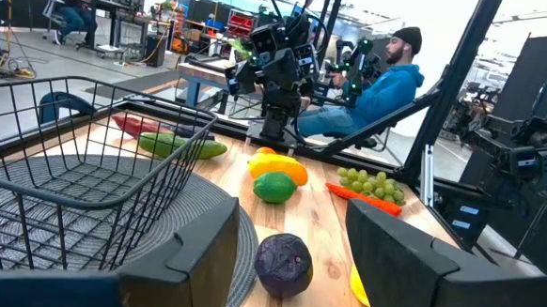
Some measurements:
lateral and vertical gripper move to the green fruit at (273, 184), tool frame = left 0.3 in; down 5.7 in
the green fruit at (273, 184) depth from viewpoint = 19.0 in
